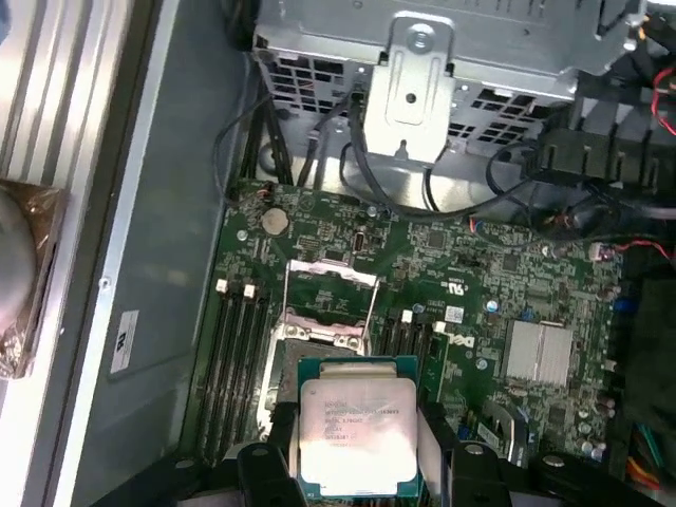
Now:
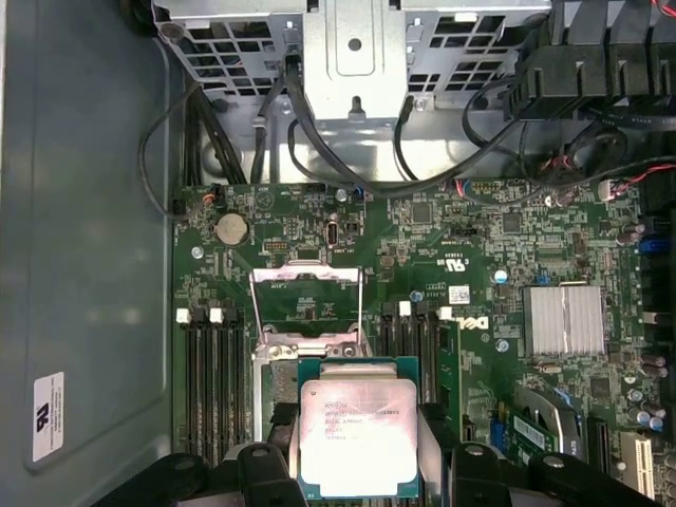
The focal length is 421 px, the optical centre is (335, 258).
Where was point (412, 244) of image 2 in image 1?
[423, 264]
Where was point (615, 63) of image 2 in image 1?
[615, 154]
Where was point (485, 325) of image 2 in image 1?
[471, 344]
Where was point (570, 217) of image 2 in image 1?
[561, 268]
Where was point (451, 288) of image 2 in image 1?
[448, 308]
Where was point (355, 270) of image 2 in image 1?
[373, 277]
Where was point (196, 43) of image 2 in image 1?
[281, 67]
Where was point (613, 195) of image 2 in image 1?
[600, 257]
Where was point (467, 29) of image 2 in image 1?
[503, 100]
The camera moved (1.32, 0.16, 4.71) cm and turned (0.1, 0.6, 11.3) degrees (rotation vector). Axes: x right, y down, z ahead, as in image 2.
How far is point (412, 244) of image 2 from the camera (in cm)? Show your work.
Match in image 1: (423, 264)
Lens distortion: small
Corrected for the turn = (423, 264) rotated by (-0.1, -0.6, -11.3) degrees = (418, 248)
Parallax in x = 418 - 412 = 6 px, too small to triangulate
Estimated depth ≈ 27.1 cm
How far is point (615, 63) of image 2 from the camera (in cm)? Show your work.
Match in image 1: (615, 154)
Lens distortion: small
Corrected for the turn = (615, 154) rotated by (-0.1, -0.6, -11.3) degrees = (583, 103)
Parallax in y = 103 - 63 = 40 px
Pixels from centre = 103 - 258 = -155 px
Depth = (focal length × move down - pixels from centre × move ahead) / parallax = (421 × 0.16 - (-155) × 4.71) / 40 = (67.36 - (-730.05)) / 40 = 797.41 / 40 = 19.9 cm
